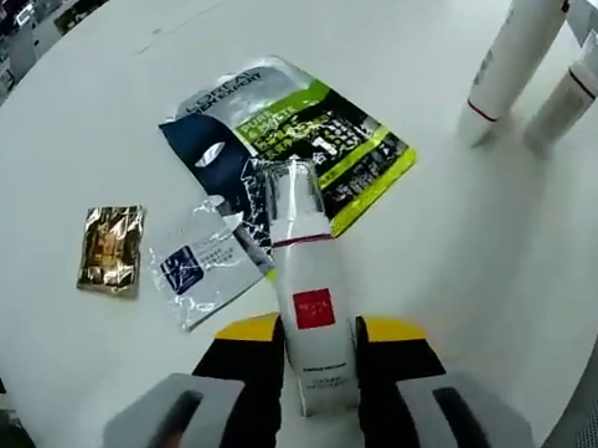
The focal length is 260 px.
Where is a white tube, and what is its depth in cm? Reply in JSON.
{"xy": [309, 282], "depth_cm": 10.3}
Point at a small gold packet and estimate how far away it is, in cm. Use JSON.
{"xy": [113, 228], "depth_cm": 14.5}
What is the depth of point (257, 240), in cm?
14.1
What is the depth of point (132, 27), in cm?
28.3
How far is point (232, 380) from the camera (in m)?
0.06
